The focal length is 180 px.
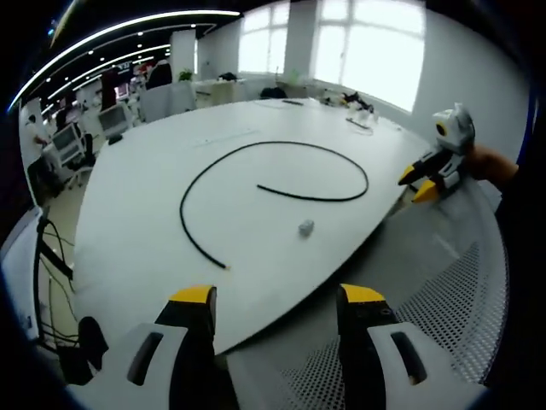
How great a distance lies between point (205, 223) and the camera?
33.0 centimetres

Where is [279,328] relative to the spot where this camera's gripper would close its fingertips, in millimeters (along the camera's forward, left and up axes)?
(93, -1, -110)

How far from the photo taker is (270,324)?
211 mm

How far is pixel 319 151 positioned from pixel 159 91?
1.325 m

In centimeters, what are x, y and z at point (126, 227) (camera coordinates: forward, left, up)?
(29.2, 32.5, -4.6)

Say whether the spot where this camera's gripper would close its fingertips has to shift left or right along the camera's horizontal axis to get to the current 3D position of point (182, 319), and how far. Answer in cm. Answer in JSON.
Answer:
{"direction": "left", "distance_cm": 4.8}

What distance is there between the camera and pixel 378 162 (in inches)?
23.94

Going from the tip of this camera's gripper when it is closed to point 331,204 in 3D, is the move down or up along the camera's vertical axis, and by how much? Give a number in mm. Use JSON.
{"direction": "up", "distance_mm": 63}

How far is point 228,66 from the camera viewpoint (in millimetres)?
3463

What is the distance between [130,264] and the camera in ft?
0.778

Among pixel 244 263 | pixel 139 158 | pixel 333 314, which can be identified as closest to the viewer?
pixel 333 314

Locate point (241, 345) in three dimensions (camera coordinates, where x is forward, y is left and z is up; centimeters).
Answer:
(18.4, 4.6, -18.4)

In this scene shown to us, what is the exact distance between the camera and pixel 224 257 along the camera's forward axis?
11.11 inches

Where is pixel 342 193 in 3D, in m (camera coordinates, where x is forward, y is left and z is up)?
(0.437, -0.170, 0.033)

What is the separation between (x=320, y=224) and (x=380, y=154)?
0.569m

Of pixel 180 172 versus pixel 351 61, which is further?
pixel 351 61

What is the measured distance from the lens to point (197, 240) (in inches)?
11.82

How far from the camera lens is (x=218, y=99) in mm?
3282

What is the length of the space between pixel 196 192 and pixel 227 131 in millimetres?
389

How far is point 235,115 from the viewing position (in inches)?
33.66

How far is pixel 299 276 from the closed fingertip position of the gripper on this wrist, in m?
0.166

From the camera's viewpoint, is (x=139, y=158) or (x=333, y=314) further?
(x=139, y=158)

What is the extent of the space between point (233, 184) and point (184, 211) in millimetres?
133

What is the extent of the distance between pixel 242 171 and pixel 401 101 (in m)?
2.273

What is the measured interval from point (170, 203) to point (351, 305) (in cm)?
39.9

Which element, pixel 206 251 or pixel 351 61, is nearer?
pixel 206 251

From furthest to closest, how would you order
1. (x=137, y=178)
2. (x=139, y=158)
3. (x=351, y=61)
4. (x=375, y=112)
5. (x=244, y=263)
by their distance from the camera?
(x=351, y=61) → (x=375, y=112) → (x=139, y=158) → (x=137, y=178) → (x=244, y=263)
